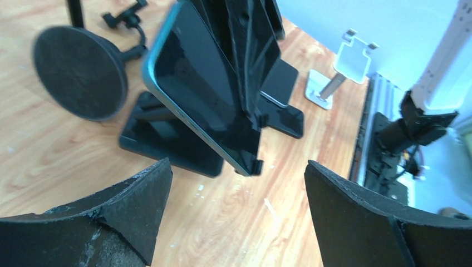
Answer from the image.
What's the along-axis gap between the gripper tips and the phone at x=189, y=74?
5 cm
What's the along-axis gap between the gripper tips and the black stand at x=158, y=137?
8 cm
Could you work out how far sideways the hand needs to shift to line up with the black stand at x=158, y=137?
left by 9 cm
